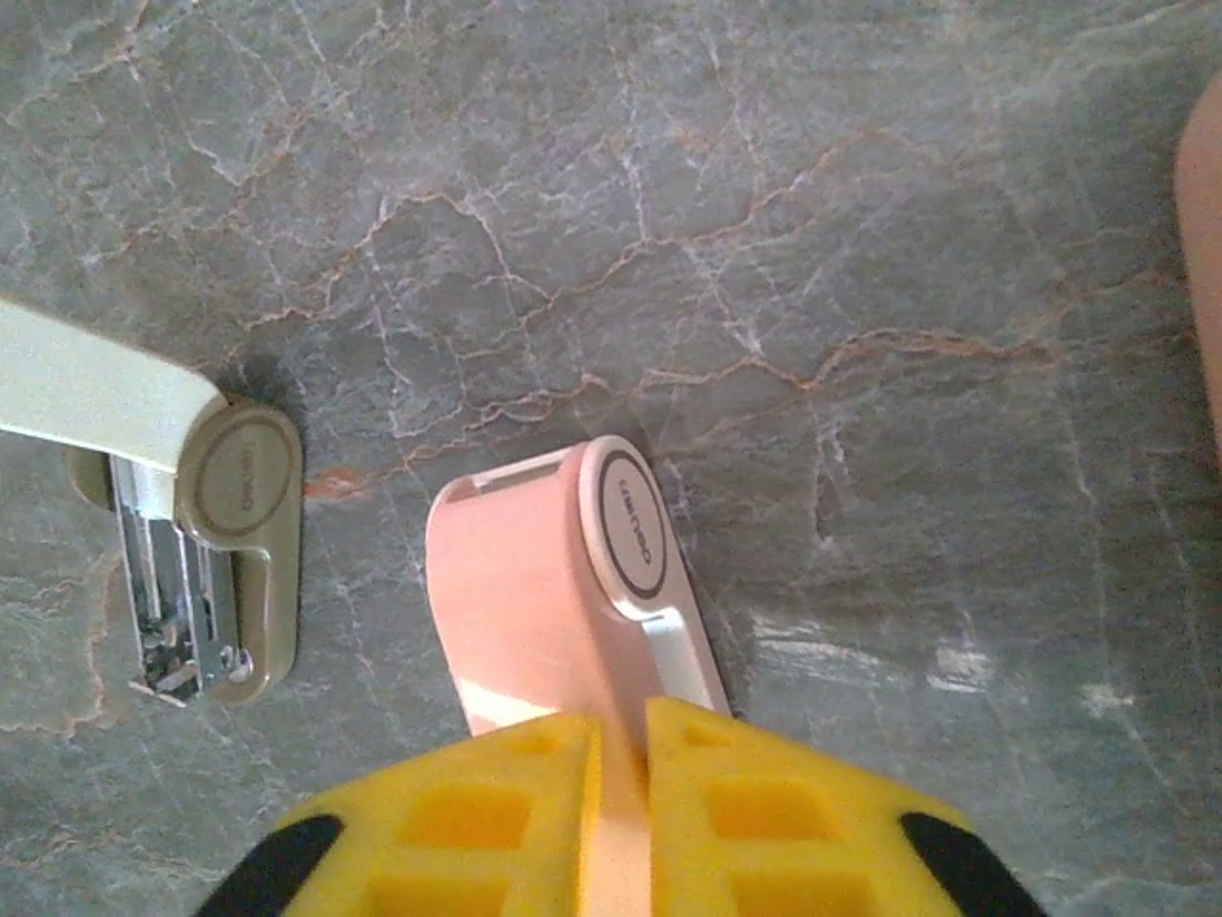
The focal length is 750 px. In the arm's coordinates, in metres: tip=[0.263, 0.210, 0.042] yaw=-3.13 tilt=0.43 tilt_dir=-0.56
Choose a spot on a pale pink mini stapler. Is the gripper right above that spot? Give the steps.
Pale pink mini stapler: pixel (554, 593)
Going straight down, the gripper lands at: (621, 733)
Offset right in the picture ≈ -0.008 m
Offset up in the picture ≈ 0.019 m
Picture right, in the arm's axes = (cos(yaw), sin(yaw)) = (cos(-3.13), sin(-3.13)) = (-1.000, -0.012)
Picture up, in the arm's axes = (-sin(yaw), cos(yaw)) = (0.012, -1.000)
Move = offset right × picture right + offset up × picture up = -0.008 × (-1.000, -0.012) + 0.019 × (0.012, -1.000) = (0.008, -0.019) m
Target = tip + move = (0.263, 0.210) + (0.008, -0.019) = (0.271, 0.191) m
Distance to move = √(0.008² + (-0.019)²) = 0.021 m
Lined up (within 0.02 m)? 0.021 ≥ 0.02, so no
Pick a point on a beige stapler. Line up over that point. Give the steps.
Beige stapler: pixel (210, 554)
Going straight down, the gripper lands at: (621, 733)
Offset right in the picture ≈ -0.080 m
Offset up in the picture ≈ 0.010 m
Picture right, in the arm's axes = (cos(yaw), sin(yaw)) = (cos(-3.13), sin(-3.13)) = (-1.000, -0.012)
Picture up, in the arm's axes = (-sin(yaw), cos(yaw)) = (0.012, -1.000)
Move = offset right × picture right + offset up × picture up = -0.080 × (-1.000, -0.012) + 0.010 × (0.012, -1.000) = (0.080, -0.009) m
Target = tip + move = (0.263, 0.210) + (0.080, -0.009) = (0.343, 0.201) m
Distance to move = √(0.080² + (-0.009)²) = 0.081 m
Lined up to begin with (within 0.02 m)? 0.081 ≥ 0.02, so no
